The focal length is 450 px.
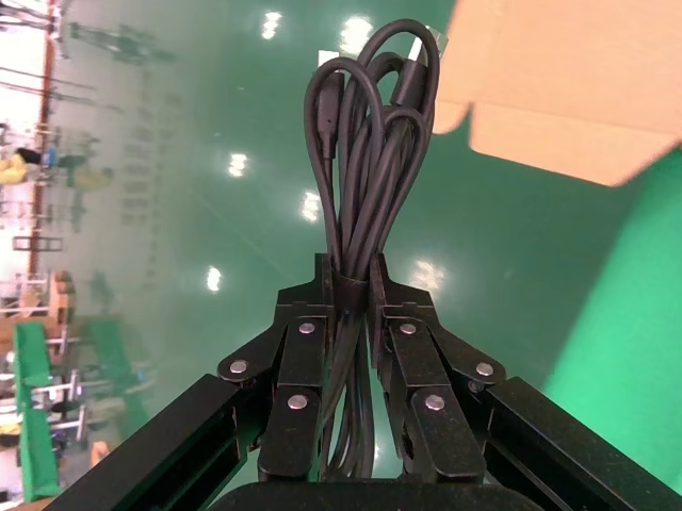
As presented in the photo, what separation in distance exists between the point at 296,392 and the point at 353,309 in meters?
0.06

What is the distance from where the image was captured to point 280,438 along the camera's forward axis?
3.27 inches

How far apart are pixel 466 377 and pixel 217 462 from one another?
0.189 feet

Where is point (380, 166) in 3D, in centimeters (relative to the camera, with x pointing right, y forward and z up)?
(1.2, 14.2, 2.8)

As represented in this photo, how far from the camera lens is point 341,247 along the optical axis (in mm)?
156

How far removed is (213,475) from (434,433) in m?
0.04

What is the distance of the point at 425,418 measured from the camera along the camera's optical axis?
0.291 ft

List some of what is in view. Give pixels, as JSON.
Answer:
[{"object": "cable", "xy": [370, 149]}]

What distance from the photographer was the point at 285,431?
0.277ft

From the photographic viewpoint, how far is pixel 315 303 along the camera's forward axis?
13.5 cm

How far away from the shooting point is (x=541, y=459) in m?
0.09

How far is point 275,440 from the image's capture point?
0.271ft

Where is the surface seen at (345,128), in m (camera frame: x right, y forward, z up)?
(0.001, 0.146, 0.041)

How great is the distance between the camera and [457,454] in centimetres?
8.1

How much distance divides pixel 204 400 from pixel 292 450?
0.95 inches
